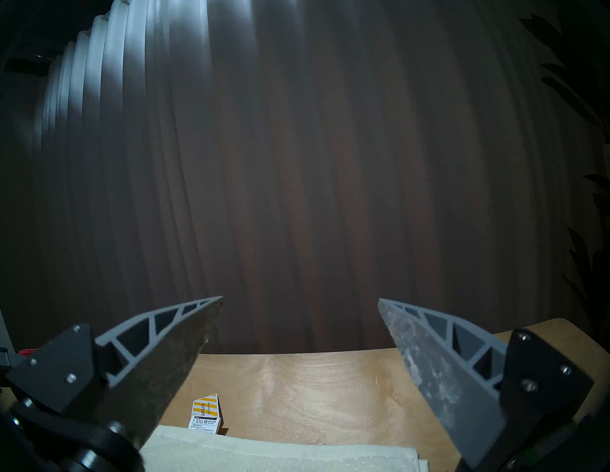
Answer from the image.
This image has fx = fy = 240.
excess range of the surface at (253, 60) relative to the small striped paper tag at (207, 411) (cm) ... 62.1
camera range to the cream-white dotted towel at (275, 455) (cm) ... 21.6
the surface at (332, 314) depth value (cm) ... 95.8
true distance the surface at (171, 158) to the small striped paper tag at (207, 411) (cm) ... 109.2
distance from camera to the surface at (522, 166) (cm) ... 71.4
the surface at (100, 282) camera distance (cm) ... 126.7
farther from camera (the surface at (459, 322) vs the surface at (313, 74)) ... surface at (313, 74)
